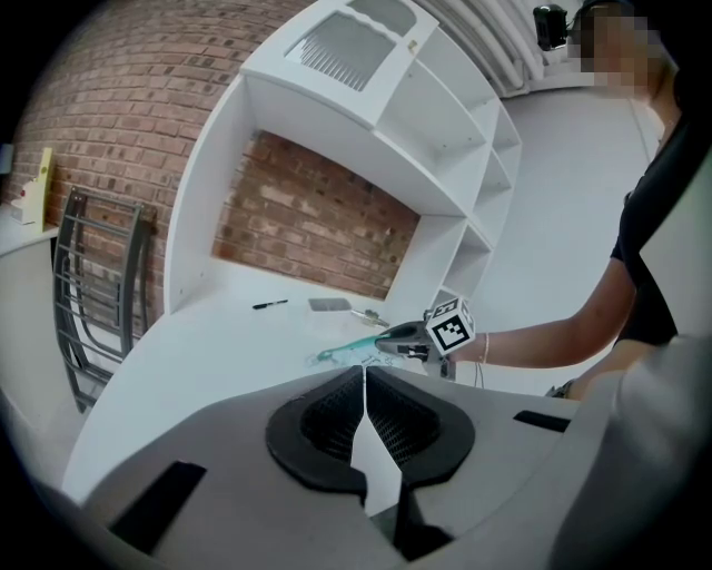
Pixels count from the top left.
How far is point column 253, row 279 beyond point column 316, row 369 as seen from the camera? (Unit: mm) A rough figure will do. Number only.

174

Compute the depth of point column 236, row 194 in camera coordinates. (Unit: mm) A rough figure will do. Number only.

448

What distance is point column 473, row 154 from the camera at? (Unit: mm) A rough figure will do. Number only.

470

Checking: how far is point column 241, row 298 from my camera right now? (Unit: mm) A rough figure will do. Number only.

446

